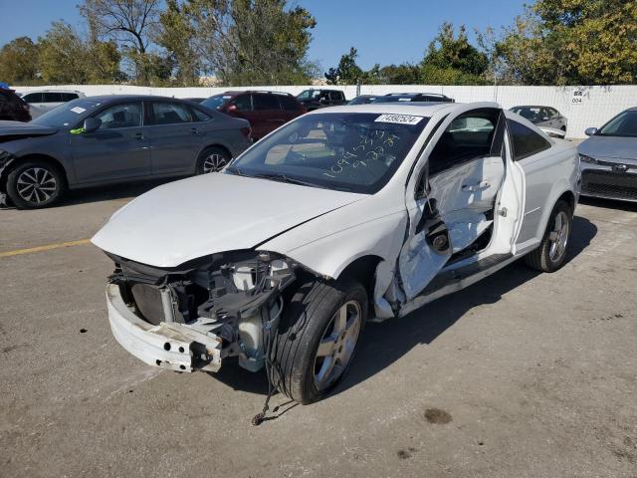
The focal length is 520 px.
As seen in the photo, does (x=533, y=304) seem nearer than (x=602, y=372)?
No

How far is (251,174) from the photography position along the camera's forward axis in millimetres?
3920

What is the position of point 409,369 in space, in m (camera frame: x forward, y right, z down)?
(3.41, 0.60, 0.86)

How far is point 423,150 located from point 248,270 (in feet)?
5.24

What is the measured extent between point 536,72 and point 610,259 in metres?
25.9

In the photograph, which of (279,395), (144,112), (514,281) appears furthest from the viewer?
(144,112)

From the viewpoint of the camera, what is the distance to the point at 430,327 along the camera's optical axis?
402 centimetres

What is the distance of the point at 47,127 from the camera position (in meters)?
7.74

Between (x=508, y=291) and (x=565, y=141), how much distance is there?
2.02 m

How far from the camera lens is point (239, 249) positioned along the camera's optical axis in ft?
8.57

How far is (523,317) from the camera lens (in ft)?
13.9

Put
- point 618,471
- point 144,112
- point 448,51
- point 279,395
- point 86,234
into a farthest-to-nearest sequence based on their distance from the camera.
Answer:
point 448,51, point 144,112, point 86,234, point 279,395, point 618,471

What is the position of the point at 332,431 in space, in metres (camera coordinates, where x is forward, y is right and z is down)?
(2.77, 0.08, 1.03)

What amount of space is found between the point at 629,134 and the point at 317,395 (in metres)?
8.03

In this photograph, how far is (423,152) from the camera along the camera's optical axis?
11.6ft

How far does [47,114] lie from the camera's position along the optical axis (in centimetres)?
856

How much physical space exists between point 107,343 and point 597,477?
3.12 meters

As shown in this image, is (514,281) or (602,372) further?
(514,281)

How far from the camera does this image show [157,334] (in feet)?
8.63

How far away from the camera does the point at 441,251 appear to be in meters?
3.79

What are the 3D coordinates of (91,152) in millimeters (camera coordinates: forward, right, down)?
(7832, -3447, -1305)

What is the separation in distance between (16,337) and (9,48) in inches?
2759

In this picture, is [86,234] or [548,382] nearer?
[548,382]
